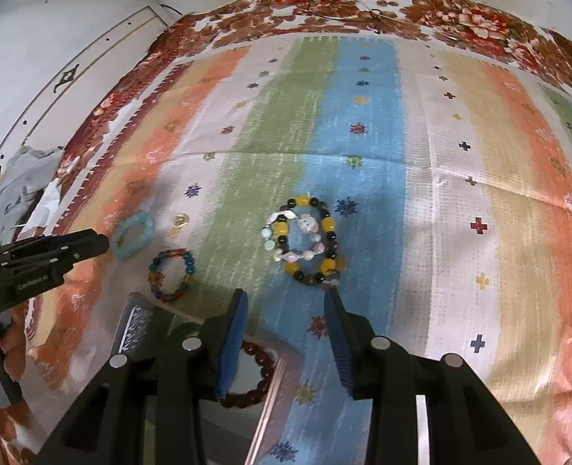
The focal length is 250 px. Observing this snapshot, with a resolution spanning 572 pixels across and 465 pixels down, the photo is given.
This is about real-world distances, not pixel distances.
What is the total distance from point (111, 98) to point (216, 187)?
72.7cm

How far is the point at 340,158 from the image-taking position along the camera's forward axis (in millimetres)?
276

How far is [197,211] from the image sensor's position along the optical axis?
0.958ft

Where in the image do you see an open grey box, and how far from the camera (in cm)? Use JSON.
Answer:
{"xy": [275, 384], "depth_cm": 12.6}

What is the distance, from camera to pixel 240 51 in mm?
512

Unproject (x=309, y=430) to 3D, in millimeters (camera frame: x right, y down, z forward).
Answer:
(18, 159, 155)

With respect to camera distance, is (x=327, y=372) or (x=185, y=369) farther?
(x=327, y=372)

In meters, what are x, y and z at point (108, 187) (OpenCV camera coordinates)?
(-0.329, -0.085, 0.374)

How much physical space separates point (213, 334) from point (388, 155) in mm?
264

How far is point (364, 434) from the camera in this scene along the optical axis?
0.465 ft

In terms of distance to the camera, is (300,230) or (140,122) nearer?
(300,230)

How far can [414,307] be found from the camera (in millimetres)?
185

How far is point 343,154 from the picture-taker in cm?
27.8

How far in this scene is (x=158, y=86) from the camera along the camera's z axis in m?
0.547

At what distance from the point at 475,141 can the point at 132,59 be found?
1221 mm

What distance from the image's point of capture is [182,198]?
1.008 feet

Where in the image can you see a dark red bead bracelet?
(259, 360)

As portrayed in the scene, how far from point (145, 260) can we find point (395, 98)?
40.9cm
